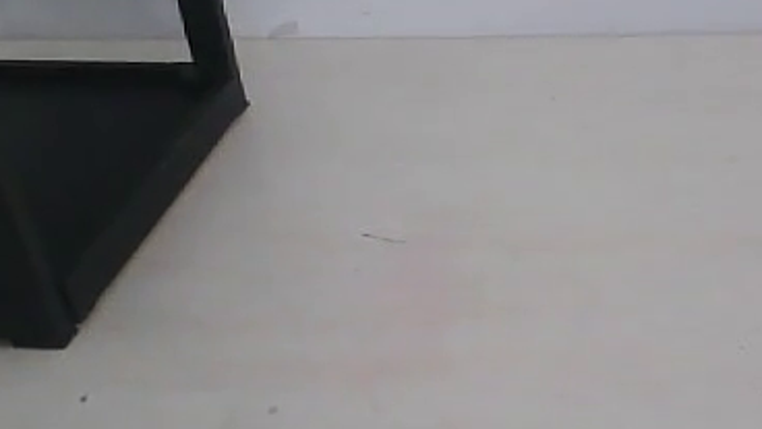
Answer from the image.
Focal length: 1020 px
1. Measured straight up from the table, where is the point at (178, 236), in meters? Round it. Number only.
0.00
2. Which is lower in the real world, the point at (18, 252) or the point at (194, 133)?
point at (194, 133)
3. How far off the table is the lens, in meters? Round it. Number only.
0.27
